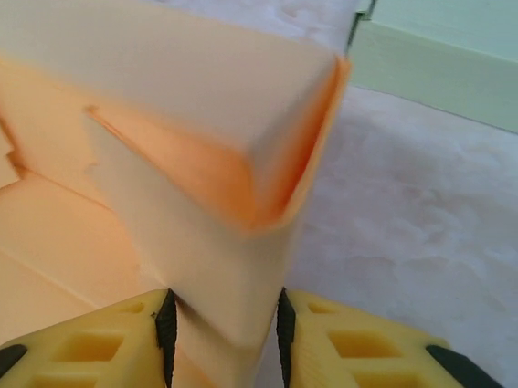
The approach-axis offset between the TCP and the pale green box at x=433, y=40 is 0.107 meters.
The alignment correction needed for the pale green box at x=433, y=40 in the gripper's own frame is 0.097 meters right and 0.056 meters up.
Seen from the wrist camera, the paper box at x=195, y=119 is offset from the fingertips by 0.006 meters left.
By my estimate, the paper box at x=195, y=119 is 0.062 meters from the camera.
